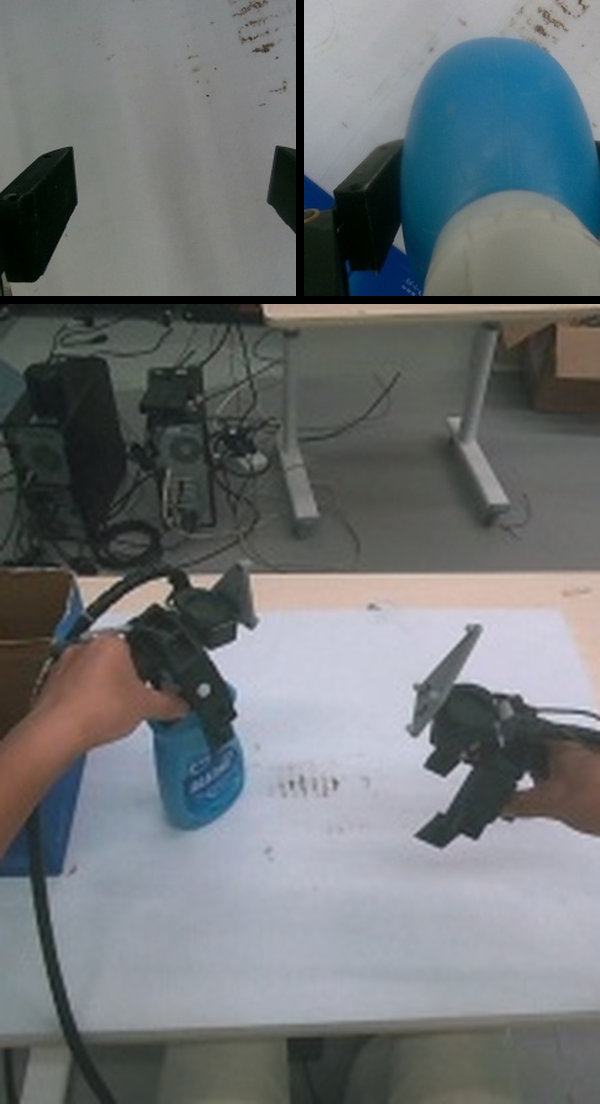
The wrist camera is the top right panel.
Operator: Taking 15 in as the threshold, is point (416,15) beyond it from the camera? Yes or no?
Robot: no
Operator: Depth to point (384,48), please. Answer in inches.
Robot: I'd say 8.4 in.
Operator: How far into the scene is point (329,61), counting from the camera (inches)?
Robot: Around 8.6 in.
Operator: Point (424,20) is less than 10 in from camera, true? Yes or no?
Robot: yes
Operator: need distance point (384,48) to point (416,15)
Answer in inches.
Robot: About 1.4 in, straight-line.
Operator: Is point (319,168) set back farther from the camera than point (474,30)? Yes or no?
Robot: yes
